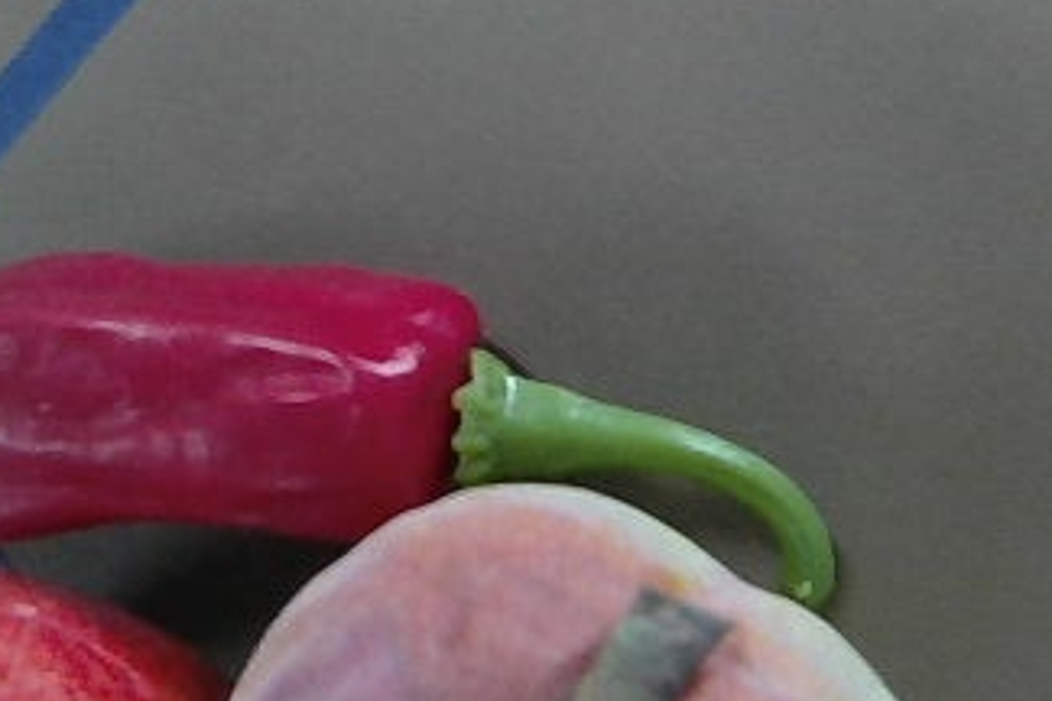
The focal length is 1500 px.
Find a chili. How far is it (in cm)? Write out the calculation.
Pixel: (76, 391)
Endpoints: (238, 525), (251, 269)
Size in pixels = sqrt((251 - 238)**2 + (525 - 269)**2) = 256 px
True size ~ 3.3 cm
Distance = focal length * true size / size in pixels = 1500 * 3.3 / 256 = 19.3 cm
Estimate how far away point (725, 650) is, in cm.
14.6
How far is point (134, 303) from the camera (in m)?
0.194
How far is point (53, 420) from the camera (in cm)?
19.2
